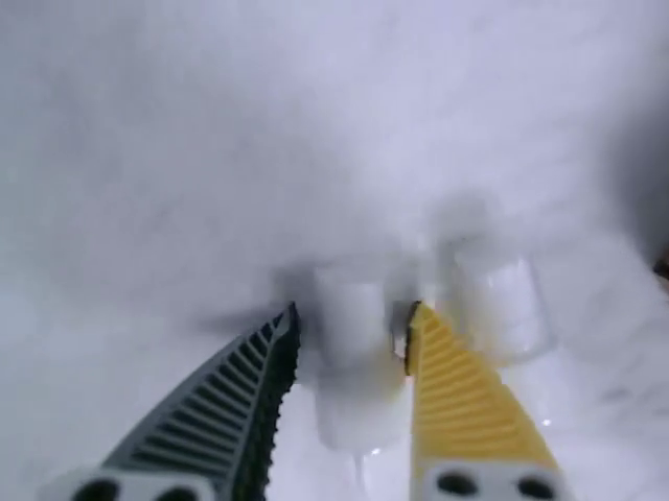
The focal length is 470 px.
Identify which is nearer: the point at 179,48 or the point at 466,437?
the point at 466,437

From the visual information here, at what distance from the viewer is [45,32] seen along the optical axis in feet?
0.337

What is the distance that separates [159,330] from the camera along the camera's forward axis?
12.0cm

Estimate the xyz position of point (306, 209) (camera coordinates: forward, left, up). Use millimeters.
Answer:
(117, 7, 11)

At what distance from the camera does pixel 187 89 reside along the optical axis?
0.355 feet

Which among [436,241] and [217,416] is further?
[436,241]

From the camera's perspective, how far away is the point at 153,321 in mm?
119

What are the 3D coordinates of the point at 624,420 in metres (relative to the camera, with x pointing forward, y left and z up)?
(0.141, -0.086, -0.050)

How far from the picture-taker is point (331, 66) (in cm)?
11.1

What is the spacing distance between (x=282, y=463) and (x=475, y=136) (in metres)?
0.102

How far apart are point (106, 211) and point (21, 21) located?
4.4 centimetres

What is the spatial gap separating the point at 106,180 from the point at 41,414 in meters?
0.063

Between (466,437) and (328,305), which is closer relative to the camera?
(466,437)

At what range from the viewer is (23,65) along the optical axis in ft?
0.340

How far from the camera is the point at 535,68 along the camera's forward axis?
0.116m

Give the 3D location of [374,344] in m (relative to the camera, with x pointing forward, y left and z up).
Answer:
(0.121, -0.010, -0.024)

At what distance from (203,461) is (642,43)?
0.451 feet

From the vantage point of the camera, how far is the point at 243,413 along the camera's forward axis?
9.1 cm

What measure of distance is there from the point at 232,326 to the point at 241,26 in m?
0.072

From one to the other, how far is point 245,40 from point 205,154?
2.8cm

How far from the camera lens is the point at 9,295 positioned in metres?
0.114
